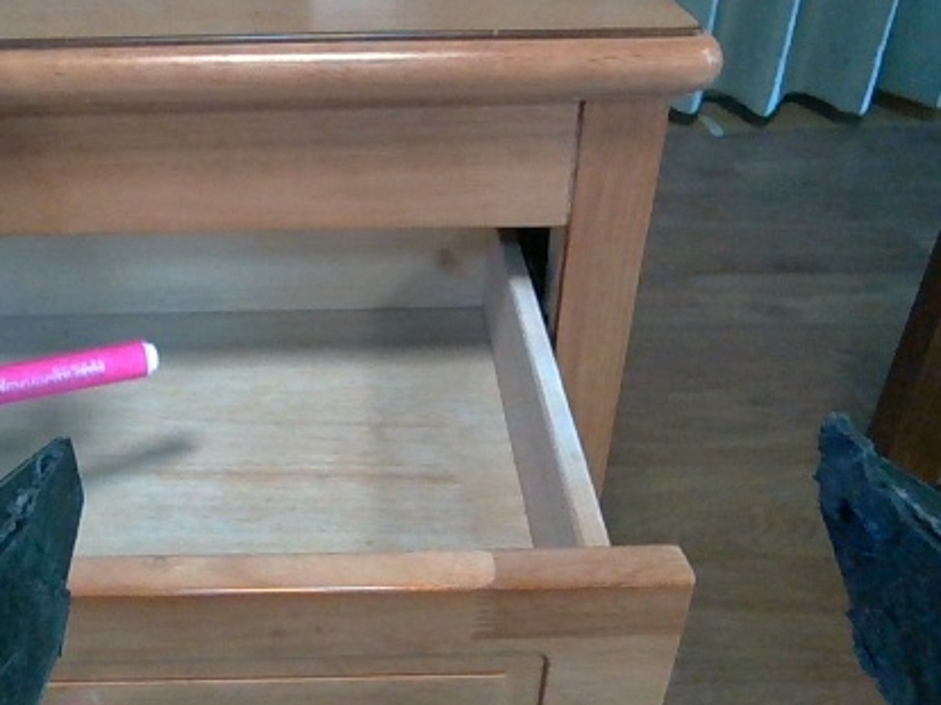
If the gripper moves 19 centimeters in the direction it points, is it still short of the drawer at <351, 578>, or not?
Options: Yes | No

No

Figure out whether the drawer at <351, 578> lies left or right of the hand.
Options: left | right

left

